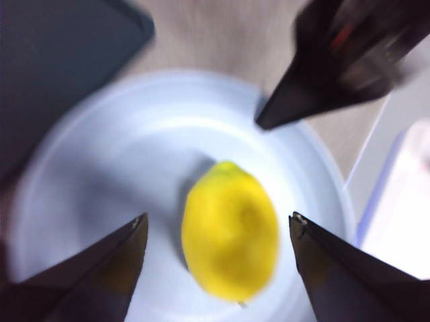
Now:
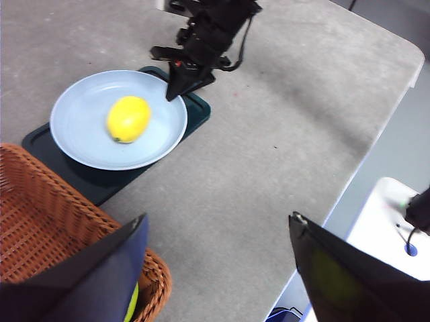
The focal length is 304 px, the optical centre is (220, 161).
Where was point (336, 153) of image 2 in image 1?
hidden
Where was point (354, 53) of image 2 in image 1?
out of view
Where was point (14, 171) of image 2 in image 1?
out of view
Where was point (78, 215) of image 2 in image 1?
out of view
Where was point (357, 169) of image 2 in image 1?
[383, 114]
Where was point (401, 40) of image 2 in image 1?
out of view
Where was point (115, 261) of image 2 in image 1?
on the gripper
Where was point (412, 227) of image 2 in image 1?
out of view
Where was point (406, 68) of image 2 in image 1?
out of view
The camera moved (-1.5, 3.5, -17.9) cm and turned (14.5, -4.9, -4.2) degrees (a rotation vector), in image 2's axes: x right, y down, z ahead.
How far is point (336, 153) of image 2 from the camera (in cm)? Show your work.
Match in image 1: hidden, so can't triangulate
Depth by eye: about 52.0 cm
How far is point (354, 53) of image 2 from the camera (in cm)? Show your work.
Match in image 1: out of view, so can't triangulate
Depth by eye: about 68.5 cm
